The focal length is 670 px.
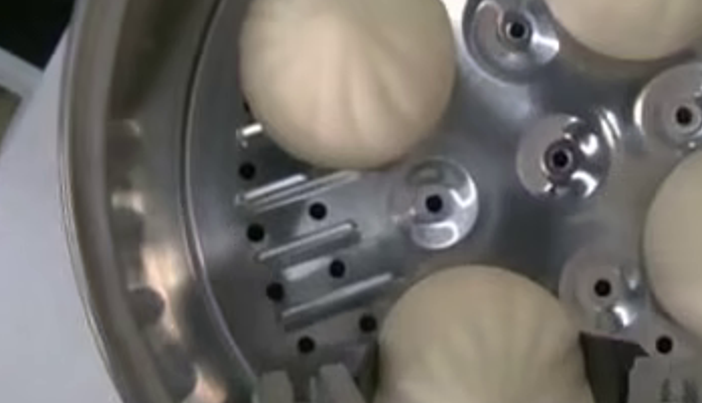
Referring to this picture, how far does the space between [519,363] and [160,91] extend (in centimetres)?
15.4

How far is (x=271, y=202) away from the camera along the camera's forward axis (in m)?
0.260

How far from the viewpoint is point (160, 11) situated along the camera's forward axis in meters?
0.226

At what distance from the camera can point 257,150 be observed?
0.261 m

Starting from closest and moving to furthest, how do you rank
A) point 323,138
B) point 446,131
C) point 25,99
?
point 323,138 < point 446,131 < point 25,99

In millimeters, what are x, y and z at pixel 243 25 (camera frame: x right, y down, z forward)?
(-36, -60, 238)

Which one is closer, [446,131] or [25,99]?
[446,131]

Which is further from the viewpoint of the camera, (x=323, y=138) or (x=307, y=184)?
(x=307, y=184)

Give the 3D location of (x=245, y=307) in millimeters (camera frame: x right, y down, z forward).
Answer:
(-38, 39, 255)

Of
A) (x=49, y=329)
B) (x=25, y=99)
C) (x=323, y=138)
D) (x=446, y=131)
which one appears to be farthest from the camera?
(x=25, y=99)

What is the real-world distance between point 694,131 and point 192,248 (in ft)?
0.636

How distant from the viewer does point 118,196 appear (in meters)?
0.207

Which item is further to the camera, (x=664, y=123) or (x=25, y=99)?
(x=25, y=99)

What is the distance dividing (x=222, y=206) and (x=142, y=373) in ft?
0.274

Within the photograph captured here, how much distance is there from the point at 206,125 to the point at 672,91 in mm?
178

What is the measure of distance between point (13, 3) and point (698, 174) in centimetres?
88.4

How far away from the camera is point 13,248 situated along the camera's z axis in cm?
42.9

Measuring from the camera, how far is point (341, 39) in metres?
0.215

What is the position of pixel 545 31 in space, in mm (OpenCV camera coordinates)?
(76, -67, 252)

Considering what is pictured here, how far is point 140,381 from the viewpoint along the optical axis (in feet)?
0.610

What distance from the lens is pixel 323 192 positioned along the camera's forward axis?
0.258 m

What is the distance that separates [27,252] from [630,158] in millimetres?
351

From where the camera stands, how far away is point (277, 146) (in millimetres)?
260
